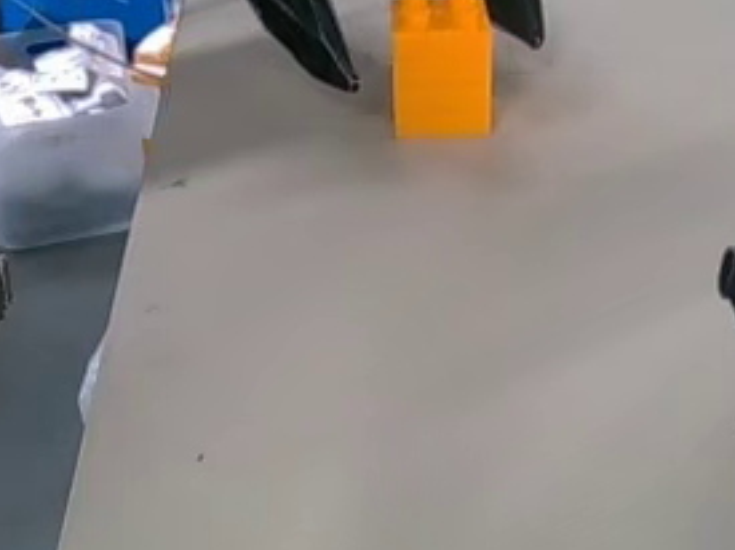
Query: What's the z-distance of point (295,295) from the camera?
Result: 282 mm.
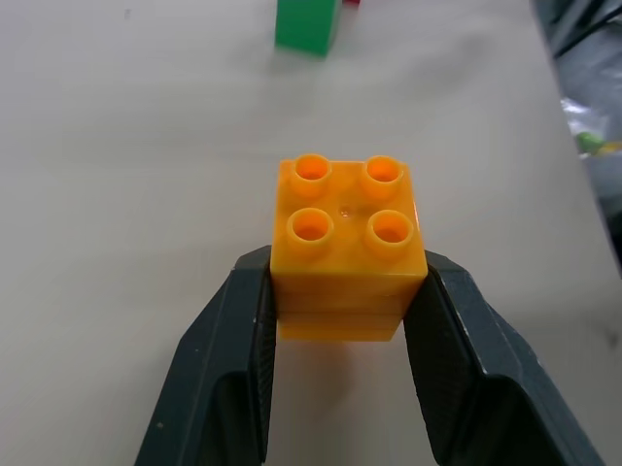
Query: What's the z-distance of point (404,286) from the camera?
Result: 80 mm.
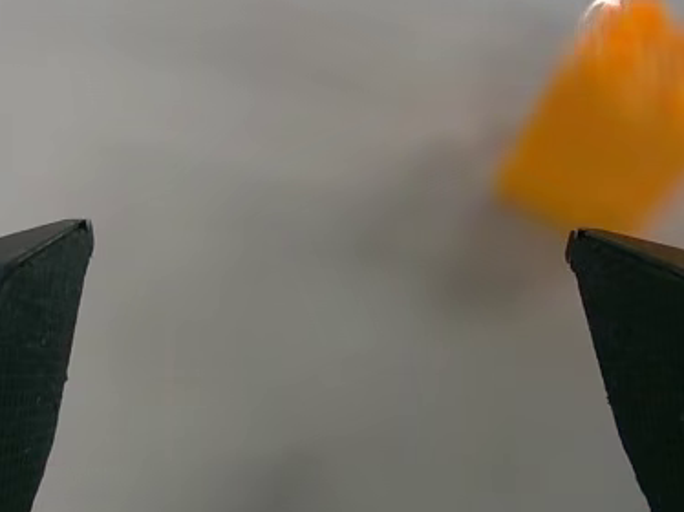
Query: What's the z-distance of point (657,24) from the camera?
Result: 148 mm.
